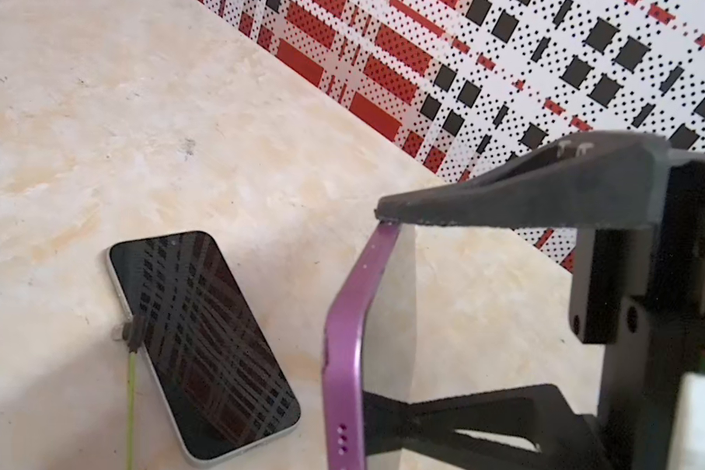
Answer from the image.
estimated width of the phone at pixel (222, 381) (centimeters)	7
